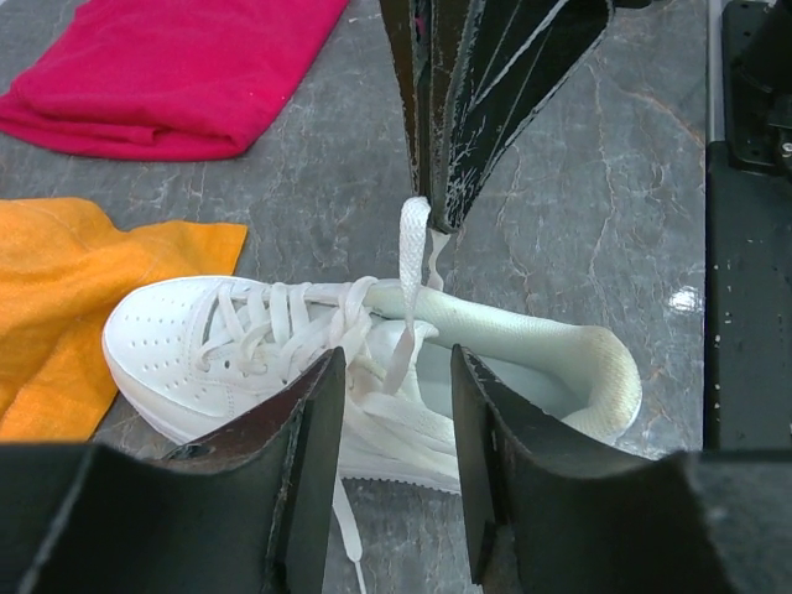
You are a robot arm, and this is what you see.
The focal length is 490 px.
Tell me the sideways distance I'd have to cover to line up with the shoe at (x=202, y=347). 96 mm left
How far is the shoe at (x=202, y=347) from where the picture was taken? about 237 mm
